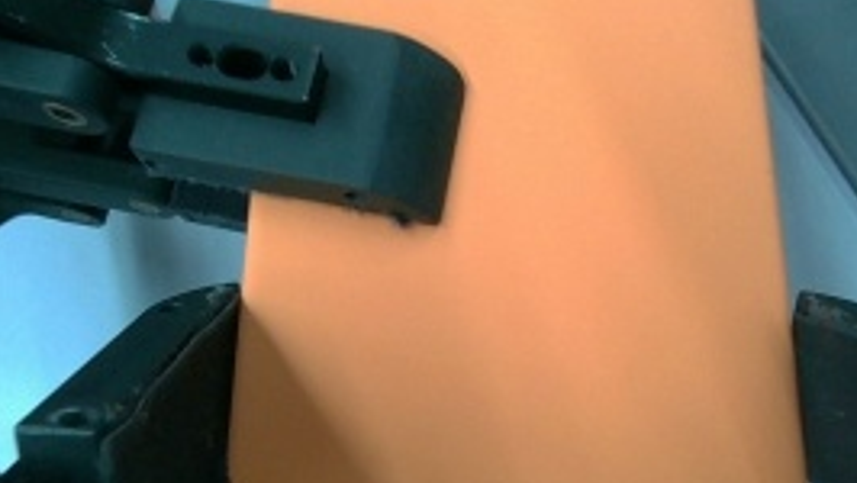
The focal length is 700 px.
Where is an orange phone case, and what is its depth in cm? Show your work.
Location: (517, 468)
Opposite edges: (246, 273), (781, 273)
Apparent size = 781 - 246 = 535 px
Real size ≈ 6.3 cm
Distance = focal length · real size / apparent size = 700 · 6.3 / 535 = 8.2 cm
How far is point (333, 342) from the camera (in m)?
0.081
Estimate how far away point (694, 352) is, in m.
0.081
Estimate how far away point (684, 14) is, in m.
0.089
